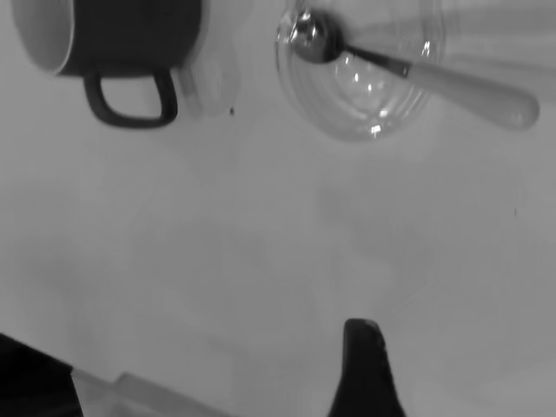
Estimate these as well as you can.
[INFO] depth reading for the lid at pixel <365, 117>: 28.4 cm
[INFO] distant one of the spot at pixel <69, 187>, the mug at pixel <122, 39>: the spot at pixel <69, 187>
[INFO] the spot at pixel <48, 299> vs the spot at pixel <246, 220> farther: the spot at pixel <48, 299>
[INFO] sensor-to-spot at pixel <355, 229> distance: 30.8 cm
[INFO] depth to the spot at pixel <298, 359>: 37.2 cm
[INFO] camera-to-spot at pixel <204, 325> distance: 44.3 cm
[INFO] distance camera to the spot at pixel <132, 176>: 45.4 cm
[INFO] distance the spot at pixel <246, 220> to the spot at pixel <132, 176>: 13.7 cm
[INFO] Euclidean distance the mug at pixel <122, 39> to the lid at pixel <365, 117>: 14.5 cm
